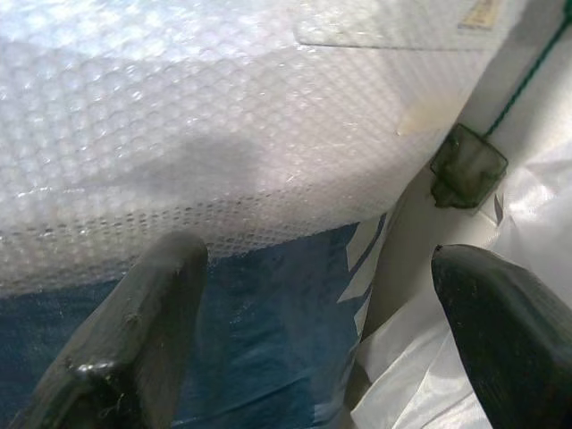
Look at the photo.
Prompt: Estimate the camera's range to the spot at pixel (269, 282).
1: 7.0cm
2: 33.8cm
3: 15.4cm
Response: 2

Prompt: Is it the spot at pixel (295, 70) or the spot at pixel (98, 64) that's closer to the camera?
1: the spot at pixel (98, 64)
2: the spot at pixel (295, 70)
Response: 1

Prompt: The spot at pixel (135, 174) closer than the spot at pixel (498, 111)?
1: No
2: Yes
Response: 2

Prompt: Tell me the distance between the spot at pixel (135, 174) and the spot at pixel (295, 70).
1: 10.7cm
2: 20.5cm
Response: 1

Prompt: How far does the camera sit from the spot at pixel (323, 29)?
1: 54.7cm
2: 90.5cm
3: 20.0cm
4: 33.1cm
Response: 3

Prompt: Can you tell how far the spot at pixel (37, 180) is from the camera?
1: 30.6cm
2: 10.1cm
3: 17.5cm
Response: 3

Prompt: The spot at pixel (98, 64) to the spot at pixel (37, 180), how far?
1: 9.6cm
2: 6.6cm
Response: 2

